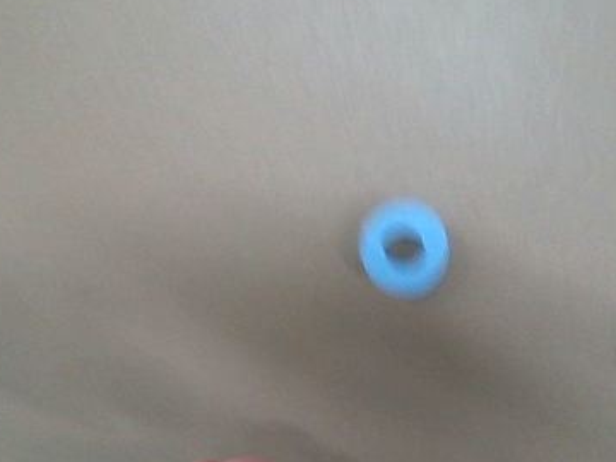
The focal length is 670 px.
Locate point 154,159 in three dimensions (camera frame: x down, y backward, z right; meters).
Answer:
(-0.021, -0.199, -0.046)

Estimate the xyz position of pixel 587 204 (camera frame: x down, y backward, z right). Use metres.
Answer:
(-0.007, -0.188, 0.078)

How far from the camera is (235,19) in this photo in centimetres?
19.2

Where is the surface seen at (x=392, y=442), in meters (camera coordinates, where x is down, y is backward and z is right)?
(0.065, -0.202, 0.026)

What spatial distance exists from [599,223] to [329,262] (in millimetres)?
76

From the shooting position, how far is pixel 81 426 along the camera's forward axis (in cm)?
21.2

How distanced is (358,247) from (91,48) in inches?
3.86

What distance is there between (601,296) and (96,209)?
15.1cm

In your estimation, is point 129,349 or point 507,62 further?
point 129,349

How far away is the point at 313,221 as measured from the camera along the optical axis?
196 millimetres

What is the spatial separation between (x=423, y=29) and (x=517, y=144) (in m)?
0.041

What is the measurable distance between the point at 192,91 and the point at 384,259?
0.243 feet

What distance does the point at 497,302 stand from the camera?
19.4 cm

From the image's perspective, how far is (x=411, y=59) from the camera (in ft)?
0.617

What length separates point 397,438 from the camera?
0.202m

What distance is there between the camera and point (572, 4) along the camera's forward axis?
18.2 centimetres

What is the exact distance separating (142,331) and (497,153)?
119mm

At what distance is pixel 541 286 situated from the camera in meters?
0.192

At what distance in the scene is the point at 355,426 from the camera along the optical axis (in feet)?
0.665
